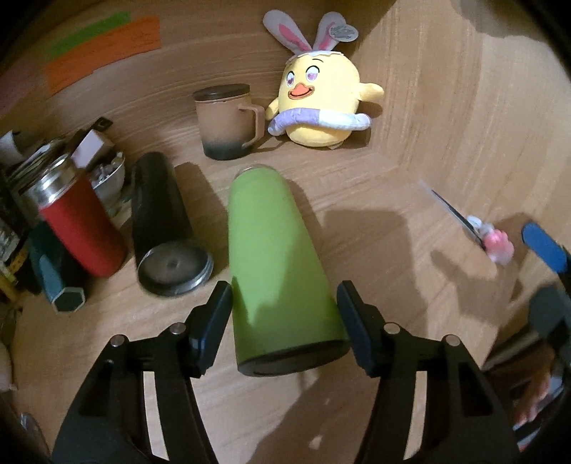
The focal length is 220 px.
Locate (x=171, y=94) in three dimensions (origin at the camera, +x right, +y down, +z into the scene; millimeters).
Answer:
(-189, -229, 277)

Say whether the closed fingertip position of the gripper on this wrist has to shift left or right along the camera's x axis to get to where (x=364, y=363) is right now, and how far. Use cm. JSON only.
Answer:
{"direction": "right", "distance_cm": 2.9}

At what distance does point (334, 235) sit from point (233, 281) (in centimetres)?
12.9

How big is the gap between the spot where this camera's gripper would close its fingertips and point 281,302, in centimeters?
3.1

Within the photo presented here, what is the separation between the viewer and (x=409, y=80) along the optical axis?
0.777 ft

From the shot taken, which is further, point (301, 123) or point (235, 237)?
point (301, 123)

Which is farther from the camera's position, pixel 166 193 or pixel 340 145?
pixel 340 145

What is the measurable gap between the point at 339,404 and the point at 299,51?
48.4 cm

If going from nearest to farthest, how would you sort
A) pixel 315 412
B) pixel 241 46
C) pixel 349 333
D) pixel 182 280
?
pixel 349 333
pixel 315 412
pixel 182 280
pixel 241 46

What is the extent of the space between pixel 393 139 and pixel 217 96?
11.50 inches

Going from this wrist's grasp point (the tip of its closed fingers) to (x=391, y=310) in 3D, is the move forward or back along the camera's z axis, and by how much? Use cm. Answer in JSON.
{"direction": "forward", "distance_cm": 3.0}

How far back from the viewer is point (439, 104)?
216mm

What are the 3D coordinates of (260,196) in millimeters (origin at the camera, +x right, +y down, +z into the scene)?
(-18, -26, 165)

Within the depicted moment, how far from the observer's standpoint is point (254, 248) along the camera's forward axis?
13.0 centimetres

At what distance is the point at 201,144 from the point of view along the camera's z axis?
0.361 m

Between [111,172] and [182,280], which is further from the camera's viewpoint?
[111,172]

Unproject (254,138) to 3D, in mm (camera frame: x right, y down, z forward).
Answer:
(-45, -138, 302)

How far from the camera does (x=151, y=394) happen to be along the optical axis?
0.106m

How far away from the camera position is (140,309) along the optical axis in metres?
0.157

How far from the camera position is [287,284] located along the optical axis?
107 millimetres

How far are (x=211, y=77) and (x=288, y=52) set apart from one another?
0.160 m

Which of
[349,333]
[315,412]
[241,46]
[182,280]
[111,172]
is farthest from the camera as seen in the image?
[241,46]

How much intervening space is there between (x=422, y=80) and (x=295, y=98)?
20.3 cm

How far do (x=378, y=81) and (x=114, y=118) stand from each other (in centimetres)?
45.0

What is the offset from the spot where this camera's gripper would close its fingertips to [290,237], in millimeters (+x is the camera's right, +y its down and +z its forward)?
(4, -31, 4)

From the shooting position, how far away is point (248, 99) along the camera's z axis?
28.1 cm

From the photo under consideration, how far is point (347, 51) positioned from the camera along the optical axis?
299mm
